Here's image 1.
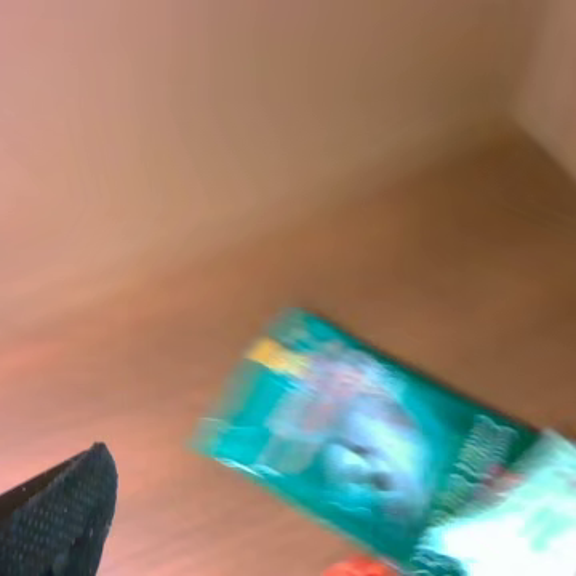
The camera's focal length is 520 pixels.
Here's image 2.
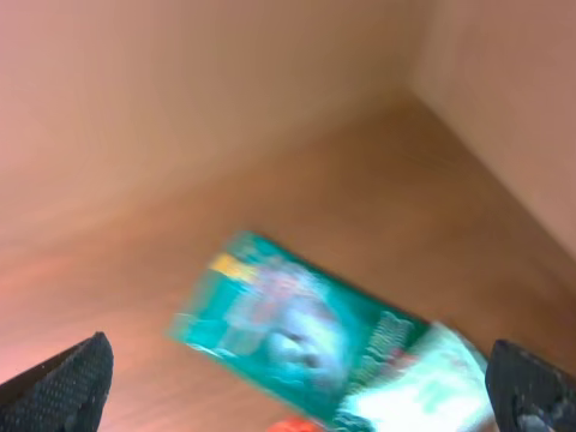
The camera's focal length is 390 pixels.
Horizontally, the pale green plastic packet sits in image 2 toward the right.
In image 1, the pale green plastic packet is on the right.
